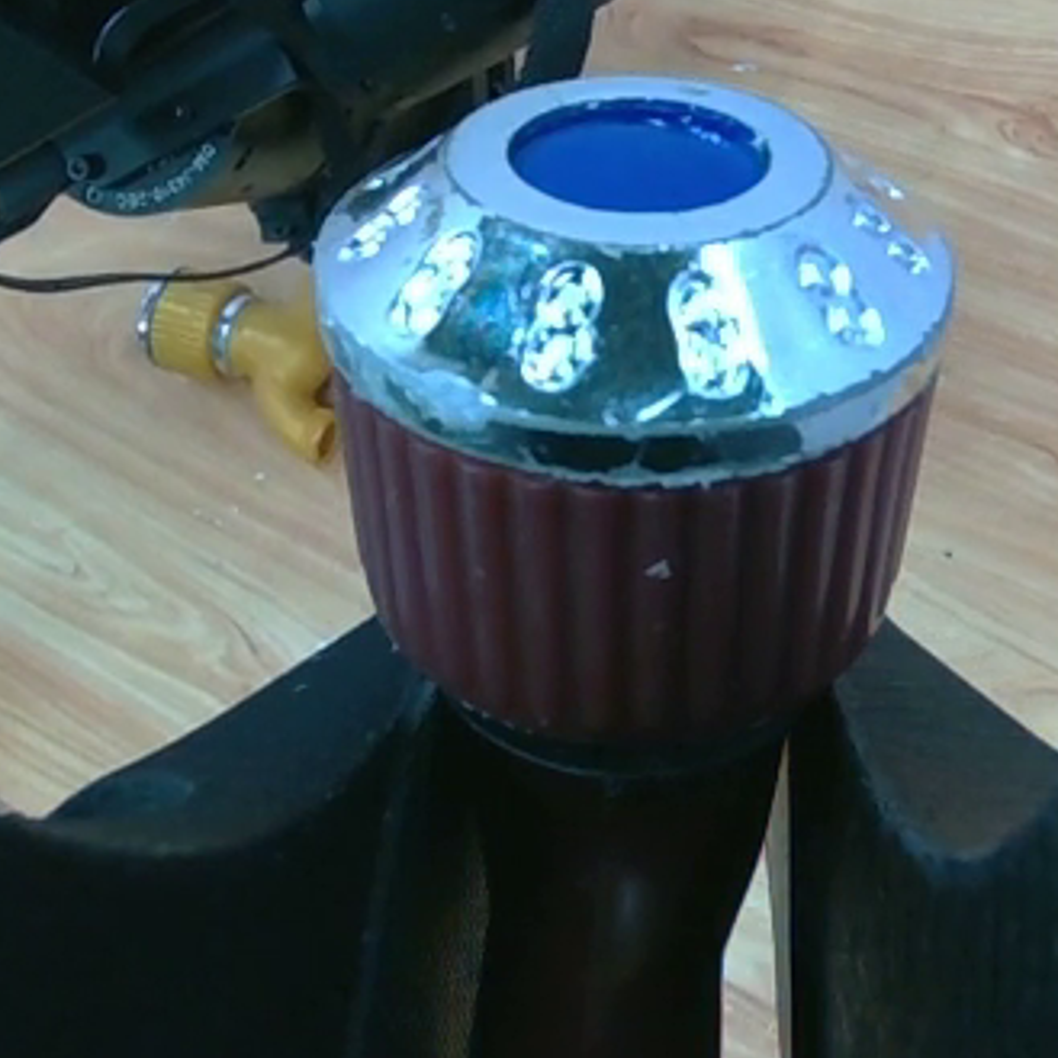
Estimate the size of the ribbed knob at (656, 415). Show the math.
True span ≈ 4.4 cm
Edges: (602, 81), (708, 735)
Span in the image = √((708 − 602)² + (735 − 81)²) = 663 px
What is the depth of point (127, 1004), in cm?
4.9
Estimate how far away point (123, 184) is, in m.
0.289
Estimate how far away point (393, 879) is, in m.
0.075
